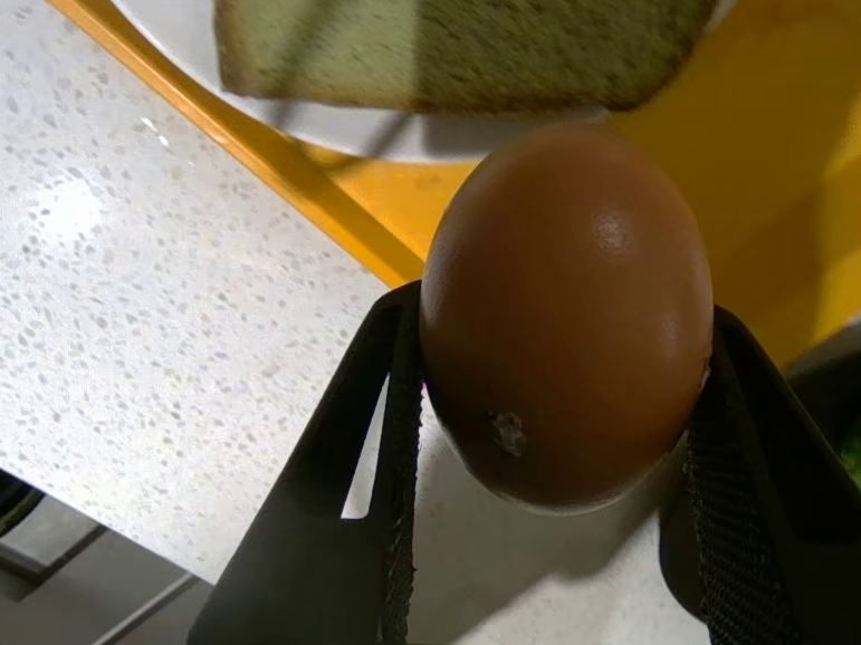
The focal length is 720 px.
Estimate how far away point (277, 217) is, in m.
0.25
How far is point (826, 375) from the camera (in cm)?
29.3
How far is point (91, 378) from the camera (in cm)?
28.6
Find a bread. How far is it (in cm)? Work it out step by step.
Location: (410, 28)
Endpoints: (216, 30), (701, 30)
Span in the image = 701 − 216 = 485 px
True span ≈ 13.0 cm
Depth = focal length × true span / span in the image = 720 × 13.0 / 485 = 19.3 cm
